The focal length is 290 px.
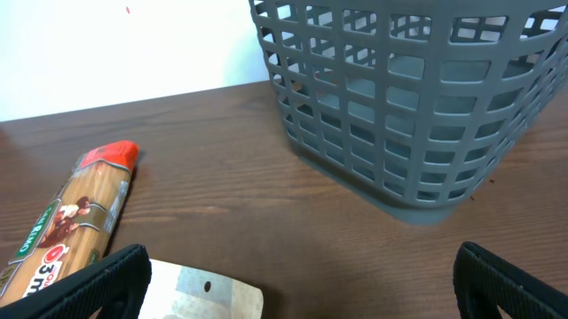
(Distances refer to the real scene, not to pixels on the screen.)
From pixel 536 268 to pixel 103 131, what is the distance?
24.01 inches

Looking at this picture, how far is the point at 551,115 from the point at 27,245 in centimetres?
64.0

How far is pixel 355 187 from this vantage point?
0.32 m

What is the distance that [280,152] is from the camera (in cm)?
39.6

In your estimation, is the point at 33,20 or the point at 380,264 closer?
the point at 380,264

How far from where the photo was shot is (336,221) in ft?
0.97

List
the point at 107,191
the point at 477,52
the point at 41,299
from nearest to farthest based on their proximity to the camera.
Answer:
the point at 41,299
the point at 477,52
the point at 107,191

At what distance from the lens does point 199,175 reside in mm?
380

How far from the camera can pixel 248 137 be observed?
0.43 m

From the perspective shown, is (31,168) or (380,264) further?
(31,168)

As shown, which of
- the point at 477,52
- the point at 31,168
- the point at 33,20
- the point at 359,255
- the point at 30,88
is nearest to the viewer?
the point at 477,52

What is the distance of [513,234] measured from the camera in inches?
10.18

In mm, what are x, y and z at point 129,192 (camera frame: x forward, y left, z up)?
(367, 201, -42)

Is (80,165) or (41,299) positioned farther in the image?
(80,165)

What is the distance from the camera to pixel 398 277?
24.0 cm

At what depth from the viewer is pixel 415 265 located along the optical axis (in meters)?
0.25

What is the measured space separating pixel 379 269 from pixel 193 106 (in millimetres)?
433

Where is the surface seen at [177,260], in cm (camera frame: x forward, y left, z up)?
(27.9, 10.6, -9.8)

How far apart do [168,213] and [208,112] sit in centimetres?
23.8

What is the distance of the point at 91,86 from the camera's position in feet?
1.87

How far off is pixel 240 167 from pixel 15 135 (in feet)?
1.57

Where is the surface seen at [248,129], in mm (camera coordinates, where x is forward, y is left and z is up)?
(454, 58, 48)

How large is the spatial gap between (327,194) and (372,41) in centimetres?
18.2
